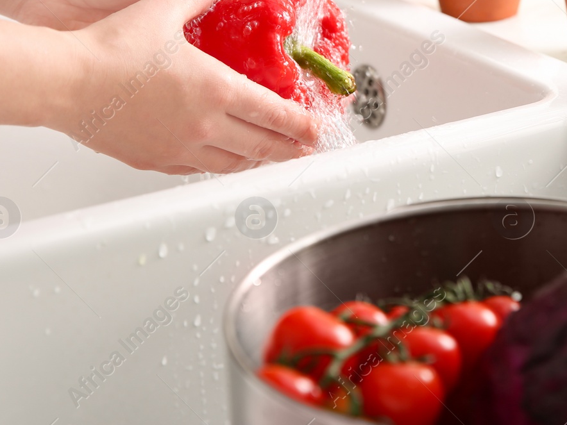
is the cherry tomato at pixel [307, 338] over 0.013 m wide
(a) Yes
(b) No

a

need distance the red bell pepper at pixel [275, 36] to the cherry tomato at pixel [307, 338]
(a) 0.18 m
(b) 0.31 m

b

